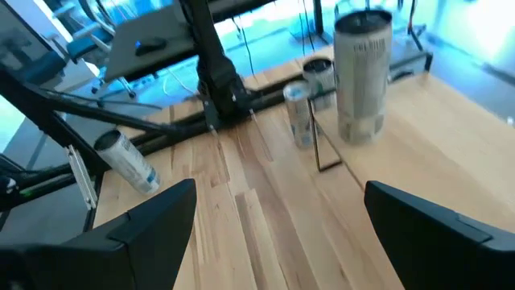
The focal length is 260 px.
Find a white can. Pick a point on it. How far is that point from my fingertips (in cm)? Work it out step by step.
Where the fingertips would meet: at (288, 189), depth ~ 10.9 cm
White can: at (115, 148), depth ~ 47.7 cm
Ahead = object depth - fingertip depth = 47.7 - 10.9 = 36.8 cm
Right of the fingertips ~ -28.2 cm
Down from the fingertips ~ -1.1 cm
Total distance = sqrt(ahead**2 + right**2 + down**2) = sqrt(36.8**2 + (-28.2)**2 + (-1.1)**2) = 46.4 cm
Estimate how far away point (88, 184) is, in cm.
61.5
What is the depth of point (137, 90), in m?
2.774
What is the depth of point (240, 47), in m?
2.838
